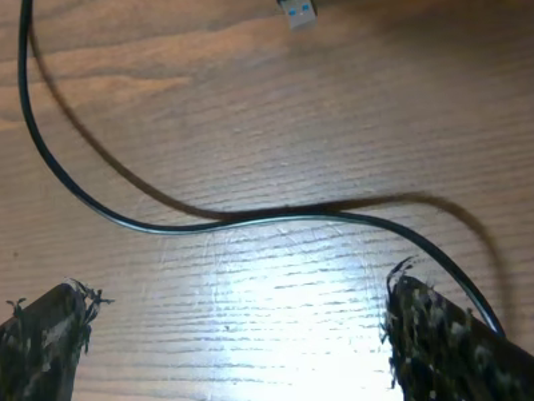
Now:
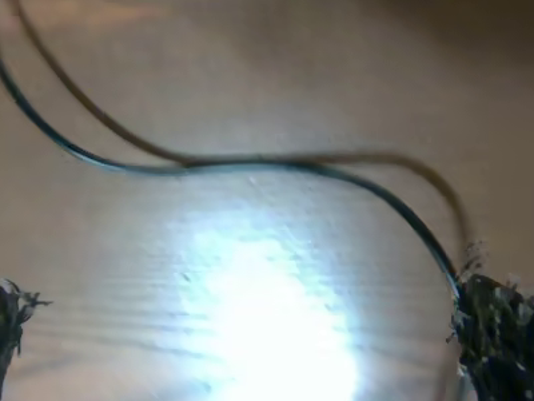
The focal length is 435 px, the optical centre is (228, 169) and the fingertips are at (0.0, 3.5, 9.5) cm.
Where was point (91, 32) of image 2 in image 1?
[121, 106]
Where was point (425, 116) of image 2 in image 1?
[445, 156]
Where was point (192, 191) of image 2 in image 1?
[226, 245]
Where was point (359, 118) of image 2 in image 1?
[382, 162]
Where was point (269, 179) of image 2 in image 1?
[298, 228]
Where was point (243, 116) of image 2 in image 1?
[270, 171]
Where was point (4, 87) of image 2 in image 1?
[44, 161]
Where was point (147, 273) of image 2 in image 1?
[191, 326]
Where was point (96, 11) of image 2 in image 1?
[124, 86]
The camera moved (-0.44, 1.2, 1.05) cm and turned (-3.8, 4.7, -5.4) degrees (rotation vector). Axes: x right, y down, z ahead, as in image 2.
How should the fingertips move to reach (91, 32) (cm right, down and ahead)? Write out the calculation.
Same point in image 1: (121, 106)
Lens distortion: small
With the camera's turn undone = (121, 106) rotated by (3.8, -4.7, 5.4) degrees = (89, 62)
Shift in y = 62 − 32 = 30 px
Pixels from centre = 62 − 169 = -107 px
Depth = (focal length × move down − pixels from centre × move ahead) / shift = (435 × 1.2 − (-107) × 1.05) / 30 = (522 − (-112.35)) / 30 = 634.35 / 30 = 21.1 cm
Right of the camera = (x − centre x) × depth / focal length = (91 − 228) × 21.1 / 435 = -6.6 cm
Down from the camera = (y − centre y) × depth / focal length = (32 − 169) × 21.1 / 435 = -6.6 cm
Offset = (right, down, depth) − fingertips = (-6.6, -6.6, 21.1) − (0.0, 3.5, 9.5) = (-6.6, -10.1, 11.6) cm
Between the fingers? no
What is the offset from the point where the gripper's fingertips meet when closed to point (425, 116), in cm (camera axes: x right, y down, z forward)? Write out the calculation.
Same point in image 1: (445, 156)
Lens distortion: small
With the camera's turn undone = (445, 156) rotated by (3.8, -4.7, 5.4) degrees = (404, 146)
Shift in y = 146 − 116 = 30 px
Pixels from centre = 146 − 169 = -23 px
Depth = (focal length × move down − pixels from centre × move ahead) / shift = (435 × 1.2 − (-23) × 1.05) / 30 = (522 − (-24.15)) / 30 = 546.15 / 30 = 18.2 cm
Right of the camera = (x − centre x) × depth / focal length = (425 − 228) × 18.2 / 435 = 8.2 cm
Down from the camera = (y − centre y) × depth / focal length = (116 − 169) × 18.2 / 435 = -2.2 cm
Offset = (right, down, depth) − fingertips = (8.2, -2.2, 18.2) − (0.0, 3.5, 9.5) = (8.2, -5.7, 8.7) cm
Between the fingers? no
